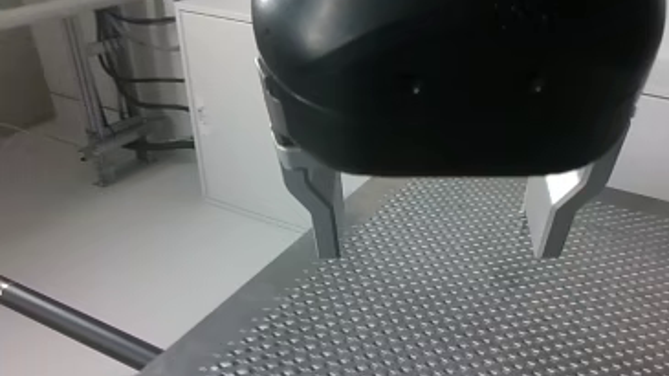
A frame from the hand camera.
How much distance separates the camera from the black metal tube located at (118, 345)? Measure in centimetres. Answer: Around 60.6 cm.
